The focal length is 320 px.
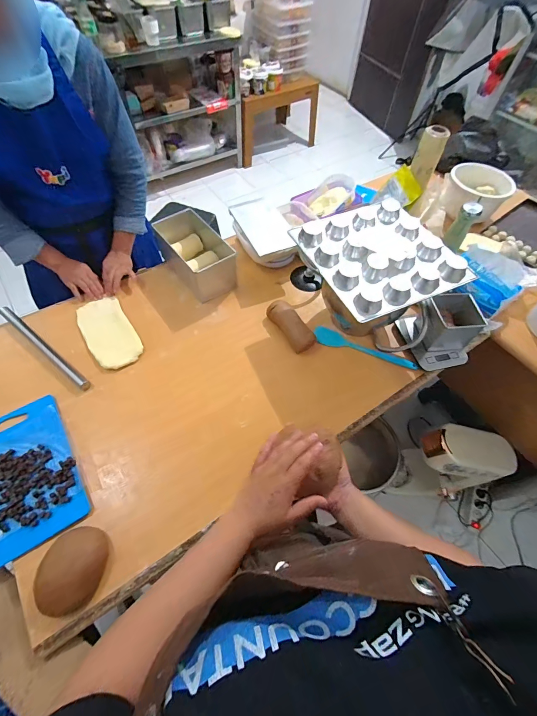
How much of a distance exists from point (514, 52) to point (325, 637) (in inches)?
107.88

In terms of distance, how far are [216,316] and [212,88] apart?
1995mm

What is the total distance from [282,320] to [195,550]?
572 mm

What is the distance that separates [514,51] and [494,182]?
1395 millimetres

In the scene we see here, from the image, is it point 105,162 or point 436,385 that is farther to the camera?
point 436,385

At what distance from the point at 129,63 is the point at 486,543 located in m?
2.805

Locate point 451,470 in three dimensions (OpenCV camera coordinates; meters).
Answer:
(0.566, 0.348, 1.002)

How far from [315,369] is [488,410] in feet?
3.054

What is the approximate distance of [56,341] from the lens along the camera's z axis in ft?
2.628

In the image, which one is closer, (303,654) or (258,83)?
(303,654)

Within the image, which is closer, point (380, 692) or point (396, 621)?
point (380, 692)

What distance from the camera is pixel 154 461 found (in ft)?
2.221

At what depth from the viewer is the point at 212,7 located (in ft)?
5.782

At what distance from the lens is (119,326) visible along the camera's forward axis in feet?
2.761

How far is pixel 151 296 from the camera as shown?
0.903 m

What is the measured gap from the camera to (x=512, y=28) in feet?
5.514

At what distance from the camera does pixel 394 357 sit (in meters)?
0.828

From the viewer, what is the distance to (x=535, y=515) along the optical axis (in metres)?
1.299

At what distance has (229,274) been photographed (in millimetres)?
870

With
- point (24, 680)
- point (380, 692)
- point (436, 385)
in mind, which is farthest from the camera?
point (436, 385)

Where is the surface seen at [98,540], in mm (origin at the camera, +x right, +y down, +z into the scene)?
(-305, 328, 581)

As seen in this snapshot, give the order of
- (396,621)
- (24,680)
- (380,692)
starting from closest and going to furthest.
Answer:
(380,692) < (396,621) < (24,680)

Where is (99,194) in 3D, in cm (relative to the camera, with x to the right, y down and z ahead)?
(-43.4, -41.9, 83.0)
